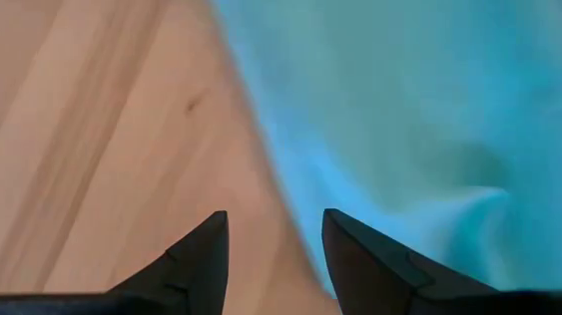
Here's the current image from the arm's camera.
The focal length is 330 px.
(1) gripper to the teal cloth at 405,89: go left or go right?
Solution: Right
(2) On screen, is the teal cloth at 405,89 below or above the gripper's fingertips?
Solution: Above
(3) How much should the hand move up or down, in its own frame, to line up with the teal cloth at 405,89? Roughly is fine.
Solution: Up: 4 cm
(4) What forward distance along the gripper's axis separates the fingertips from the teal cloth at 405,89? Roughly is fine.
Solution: 8 cm
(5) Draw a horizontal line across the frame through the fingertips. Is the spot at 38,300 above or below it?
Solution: Below
